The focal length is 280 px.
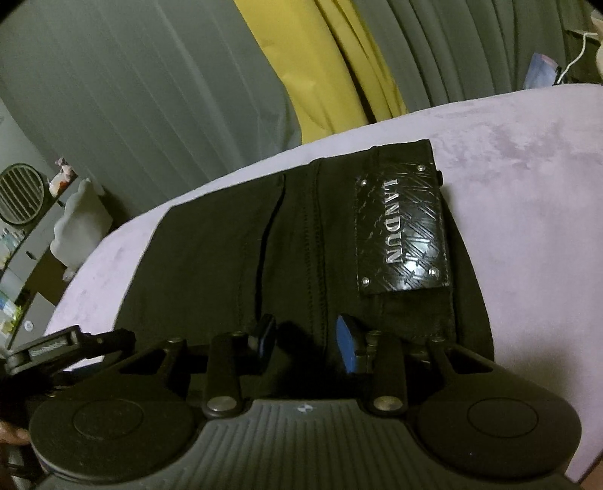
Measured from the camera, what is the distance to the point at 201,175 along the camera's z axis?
48.70 inches

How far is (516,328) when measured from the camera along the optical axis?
0.459 ft

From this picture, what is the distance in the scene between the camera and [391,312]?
0.470 ft

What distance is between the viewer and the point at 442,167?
0.859 ft

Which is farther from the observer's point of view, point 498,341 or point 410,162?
point 410,162

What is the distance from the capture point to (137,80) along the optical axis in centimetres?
88.7

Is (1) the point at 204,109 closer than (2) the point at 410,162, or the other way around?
(2) the point at 410,162

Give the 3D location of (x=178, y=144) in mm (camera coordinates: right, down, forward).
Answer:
(-585, -525, 1119)

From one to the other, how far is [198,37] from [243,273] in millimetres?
1044

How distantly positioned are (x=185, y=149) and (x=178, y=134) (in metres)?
0.079

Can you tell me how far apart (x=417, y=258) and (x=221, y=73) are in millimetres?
1055

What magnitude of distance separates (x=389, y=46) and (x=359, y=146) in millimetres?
748

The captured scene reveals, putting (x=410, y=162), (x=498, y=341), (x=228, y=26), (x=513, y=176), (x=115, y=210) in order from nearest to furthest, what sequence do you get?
(x=498, y=341)
(x=410, y=162)
(x=513, y=176)
(x=228, y=26)
(x=115, y=210)

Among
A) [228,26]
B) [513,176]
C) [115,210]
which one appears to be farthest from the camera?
[115,210]

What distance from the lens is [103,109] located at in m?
0.989

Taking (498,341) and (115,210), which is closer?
(498,341)

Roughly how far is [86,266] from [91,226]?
831 mm

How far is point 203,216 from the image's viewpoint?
28.3 cm

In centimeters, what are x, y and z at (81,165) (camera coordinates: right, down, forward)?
(-139.0, -58.1, 126.4)

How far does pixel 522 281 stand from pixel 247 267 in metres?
0.205

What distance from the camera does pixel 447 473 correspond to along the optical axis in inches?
1.38

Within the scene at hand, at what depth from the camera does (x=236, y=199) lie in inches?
10.67

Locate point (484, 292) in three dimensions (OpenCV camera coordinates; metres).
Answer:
(0.123, 0.023, 0.167)
